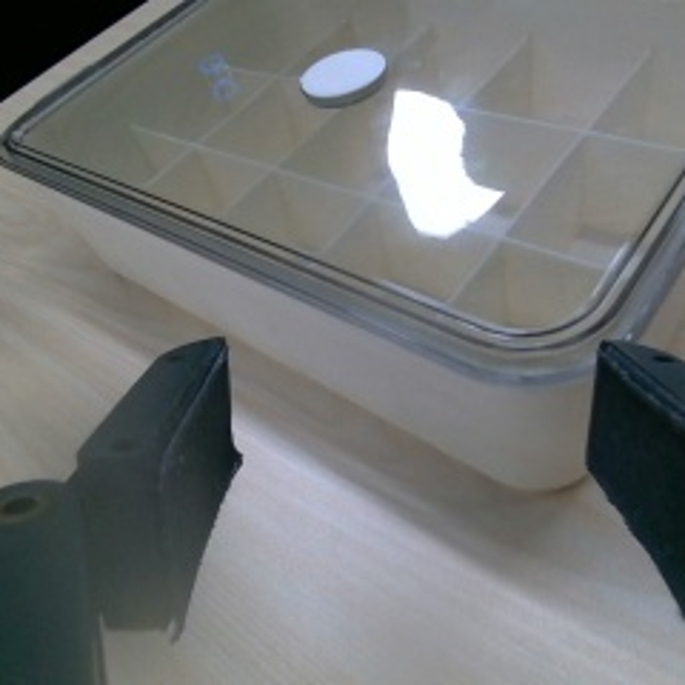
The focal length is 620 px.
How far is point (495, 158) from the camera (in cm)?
27.1
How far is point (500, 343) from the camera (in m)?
0.146
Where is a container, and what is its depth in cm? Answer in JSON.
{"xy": [429, 229], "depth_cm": 23.1}
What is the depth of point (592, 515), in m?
0.195
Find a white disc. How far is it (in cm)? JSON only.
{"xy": [341, 78], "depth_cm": 24.3}
